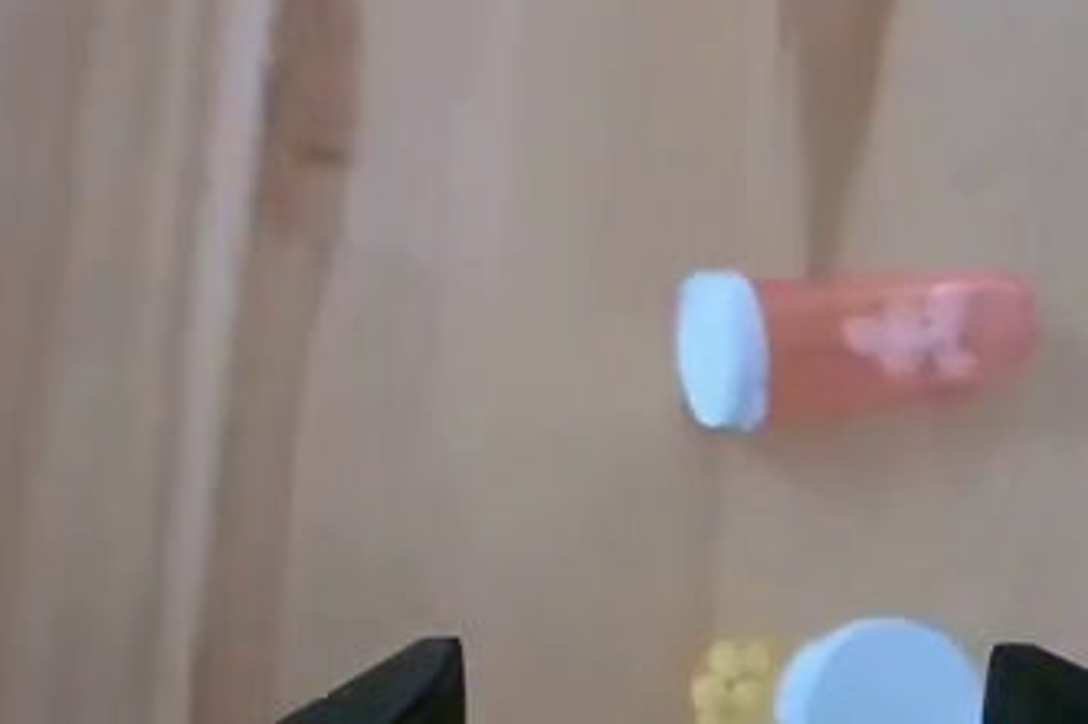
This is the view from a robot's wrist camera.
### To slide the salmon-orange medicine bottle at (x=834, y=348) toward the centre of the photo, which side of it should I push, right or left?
right

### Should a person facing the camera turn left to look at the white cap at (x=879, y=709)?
yes

